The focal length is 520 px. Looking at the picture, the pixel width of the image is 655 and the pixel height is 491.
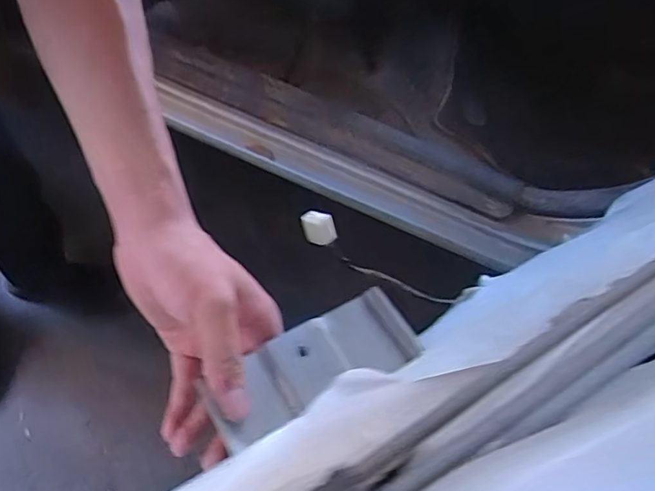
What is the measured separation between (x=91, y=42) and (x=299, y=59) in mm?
646

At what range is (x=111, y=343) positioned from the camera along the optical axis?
110.8cm

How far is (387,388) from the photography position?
0.630ft

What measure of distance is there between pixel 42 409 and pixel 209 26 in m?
0.852

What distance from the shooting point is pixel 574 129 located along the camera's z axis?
3.475 ft

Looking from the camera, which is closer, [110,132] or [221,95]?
[110,132]

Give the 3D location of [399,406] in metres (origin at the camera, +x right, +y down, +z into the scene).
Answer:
(0.022, 0.053, 0.181)

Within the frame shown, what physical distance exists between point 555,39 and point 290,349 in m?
1.019

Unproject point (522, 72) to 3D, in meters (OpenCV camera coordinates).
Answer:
(0.399, -0.367, 1.178)

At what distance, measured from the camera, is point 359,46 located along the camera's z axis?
0.917 m

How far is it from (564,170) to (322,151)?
1.514 ft

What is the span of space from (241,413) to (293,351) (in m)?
0.054

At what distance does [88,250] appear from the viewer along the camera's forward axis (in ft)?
3.671

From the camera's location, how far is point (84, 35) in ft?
1.041

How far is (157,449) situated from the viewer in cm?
108.0

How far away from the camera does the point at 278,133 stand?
896mm

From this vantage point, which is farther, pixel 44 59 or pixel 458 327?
pixel 458 327

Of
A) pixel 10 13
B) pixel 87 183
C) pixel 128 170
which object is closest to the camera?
pixel 128 170

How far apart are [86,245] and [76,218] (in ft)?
0.224

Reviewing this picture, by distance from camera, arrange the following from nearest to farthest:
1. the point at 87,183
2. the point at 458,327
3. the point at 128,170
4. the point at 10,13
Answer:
the point at 128,170, the point at 458,327, the point at 10,13, the point at 87,183

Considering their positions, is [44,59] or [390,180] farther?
[390,180]

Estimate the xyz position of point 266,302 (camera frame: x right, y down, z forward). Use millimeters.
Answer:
(-42, 37, 339)

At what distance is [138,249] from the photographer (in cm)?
31.1
